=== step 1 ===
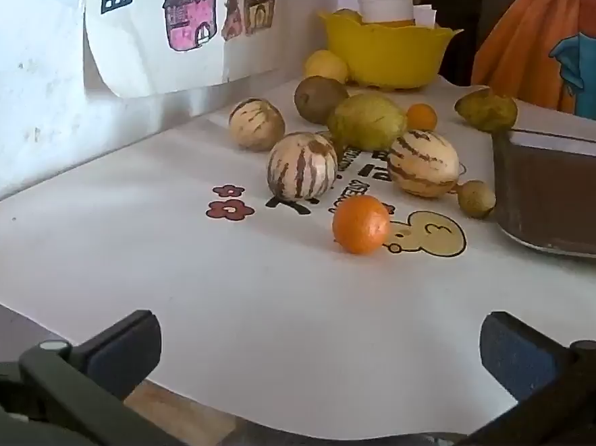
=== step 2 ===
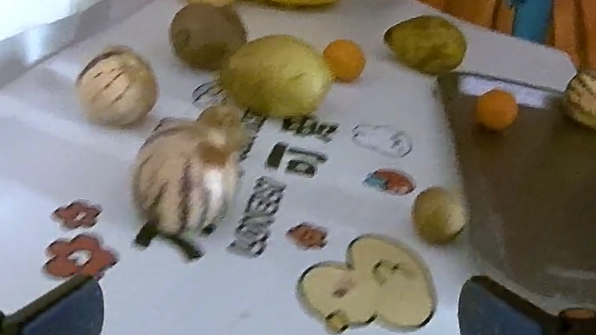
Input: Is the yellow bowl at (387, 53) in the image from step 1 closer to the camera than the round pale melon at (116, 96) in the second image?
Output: No
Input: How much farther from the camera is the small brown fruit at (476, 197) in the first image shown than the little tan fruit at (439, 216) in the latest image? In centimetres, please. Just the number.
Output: 7.9
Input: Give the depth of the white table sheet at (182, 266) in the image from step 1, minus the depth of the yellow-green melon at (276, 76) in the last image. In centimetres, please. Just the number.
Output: -8.2
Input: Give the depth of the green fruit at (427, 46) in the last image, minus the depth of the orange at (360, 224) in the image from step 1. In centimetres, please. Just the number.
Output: 20.0
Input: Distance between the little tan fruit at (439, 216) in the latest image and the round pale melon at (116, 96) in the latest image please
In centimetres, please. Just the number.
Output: 18.5
